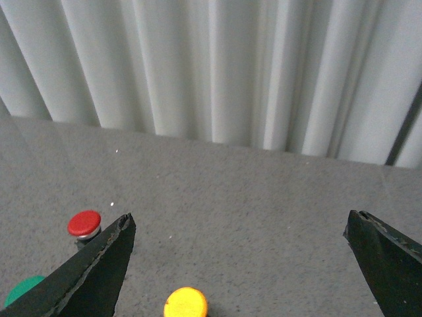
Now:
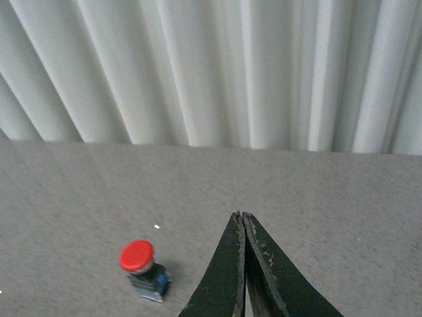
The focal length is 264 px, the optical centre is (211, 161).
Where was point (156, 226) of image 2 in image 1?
[111, 204]
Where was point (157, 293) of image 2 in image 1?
hidden
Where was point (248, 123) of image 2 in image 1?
[212, 118]
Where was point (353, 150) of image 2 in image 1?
[302, 152]
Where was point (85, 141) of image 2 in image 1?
[54, 120]
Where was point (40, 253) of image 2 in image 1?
out of view
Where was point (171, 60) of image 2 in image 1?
[143, 50]
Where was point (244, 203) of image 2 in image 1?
[195, 190]
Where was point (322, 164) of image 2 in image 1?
[272, 161]
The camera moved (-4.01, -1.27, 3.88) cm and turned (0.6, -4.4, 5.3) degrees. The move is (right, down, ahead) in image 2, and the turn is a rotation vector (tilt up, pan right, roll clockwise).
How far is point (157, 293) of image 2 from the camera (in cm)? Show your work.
Same point in image 1: hidden, so can't triangulate
Estimated depth ≈ 30.6 cm
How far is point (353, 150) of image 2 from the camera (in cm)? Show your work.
Same point in image 1: (302, 152)
Lens distortion: small
With the camera's turn undone = (302, 152) rotated by (-0.6, 4.4, -5.3) degrees = (324, 145)
Parallax in x = 324 - 353 = -29 px
Pixels from centre = 324 - 211 = 113 px
Depth = (focal length * move right - pixels from centre * move ahead) / parallax = (264 * (-4.01) - 113 * 3.88) / (-29) = (-1058.64 - 438.44) / (-29) = -1497.08 / (-29) = 51.6 cm
